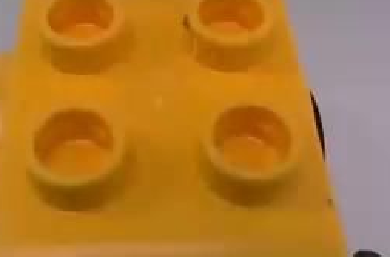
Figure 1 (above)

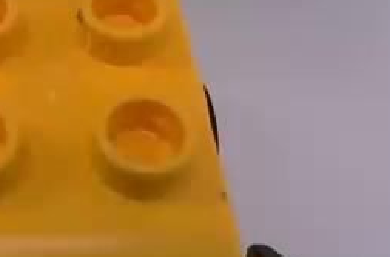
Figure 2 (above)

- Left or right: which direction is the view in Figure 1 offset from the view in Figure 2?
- Left.
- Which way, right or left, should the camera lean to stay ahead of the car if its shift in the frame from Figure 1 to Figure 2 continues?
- Left.
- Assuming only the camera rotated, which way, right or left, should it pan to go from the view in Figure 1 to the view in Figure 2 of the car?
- Right.
